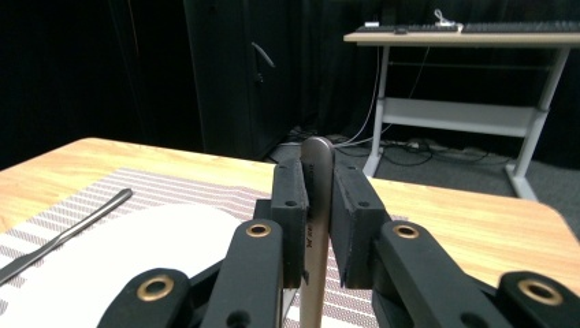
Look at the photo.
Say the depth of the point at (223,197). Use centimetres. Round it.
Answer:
40 centimetres from the camera.
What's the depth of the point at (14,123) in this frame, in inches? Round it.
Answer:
Its depth is about 45 inches.
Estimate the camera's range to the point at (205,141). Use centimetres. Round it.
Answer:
About 152 centimetres from the camera.
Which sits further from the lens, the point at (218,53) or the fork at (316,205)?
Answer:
The point at (218,53), it's more distant.
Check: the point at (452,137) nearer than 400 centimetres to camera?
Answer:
Yep
